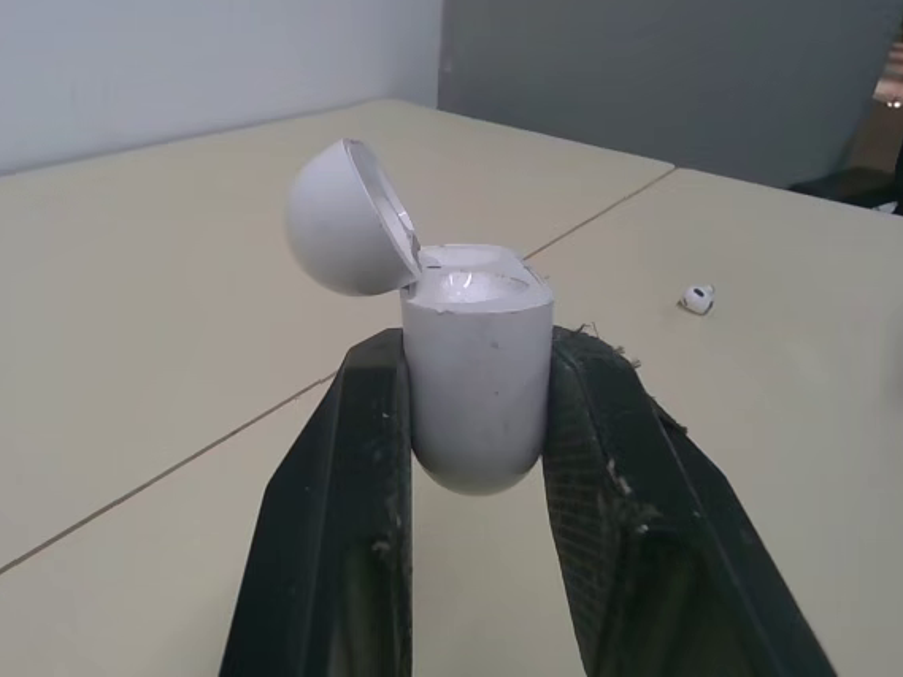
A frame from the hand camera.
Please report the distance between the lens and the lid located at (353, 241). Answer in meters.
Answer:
The camera is 0.077m from the lid located at (353, 241).
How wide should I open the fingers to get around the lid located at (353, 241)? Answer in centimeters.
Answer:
Maybe 1.5cm.
